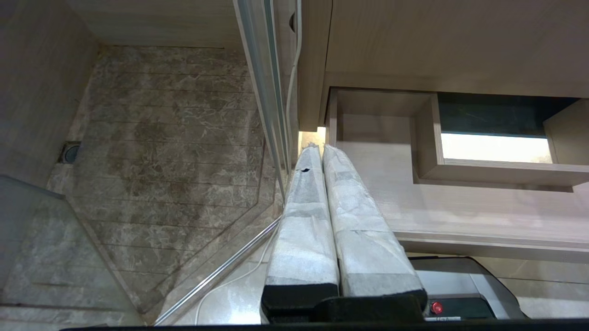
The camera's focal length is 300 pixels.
Q1. Depth to point (55, 70), please. Report lengths in cm.
A1. 97.1

Q2. What's the depth of point (255, 228) in this frame? Report lengths in cm.
A2. 92.1

Q3. Measure the straight-line distance from point (223, 74) to point (55, 70). Report lengths in cm.
A3. 53.4

Q4. Depth reading at point (158, 149)? Report lengths in cm.
A4. 100.5

